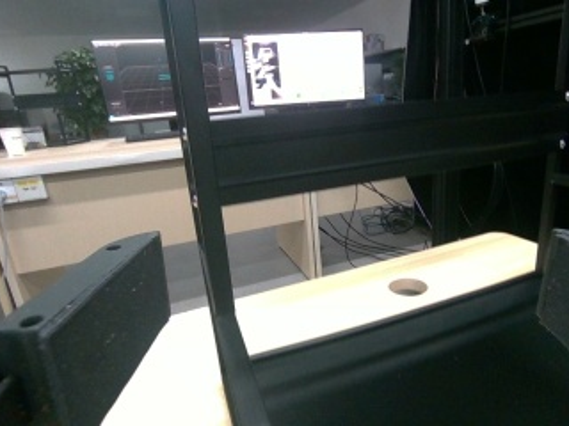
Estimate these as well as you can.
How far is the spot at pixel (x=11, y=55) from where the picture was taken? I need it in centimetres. 444.4 cm
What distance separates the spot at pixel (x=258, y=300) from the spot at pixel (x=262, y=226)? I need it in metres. 1.232 m
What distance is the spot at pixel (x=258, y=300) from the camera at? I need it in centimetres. 40.7 cm
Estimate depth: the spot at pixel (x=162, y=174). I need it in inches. 57.3 in
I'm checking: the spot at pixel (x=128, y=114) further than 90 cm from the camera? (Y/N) Y
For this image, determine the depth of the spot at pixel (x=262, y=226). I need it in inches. 64.4 in
